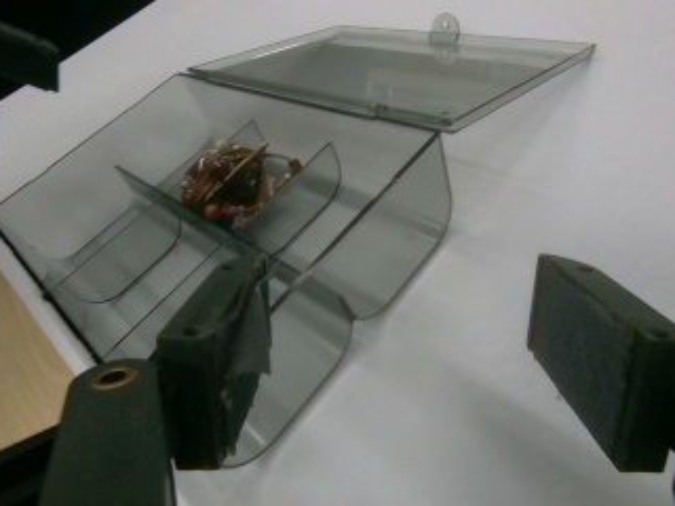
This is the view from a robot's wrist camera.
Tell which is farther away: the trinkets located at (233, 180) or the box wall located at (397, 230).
the trinkets

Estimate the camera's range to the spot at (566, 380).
about 8.1 cm

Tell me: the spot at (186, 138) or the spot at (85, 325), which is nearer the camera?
the spot at (85, 325)

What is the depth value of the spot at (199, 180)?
about 20.7 cm

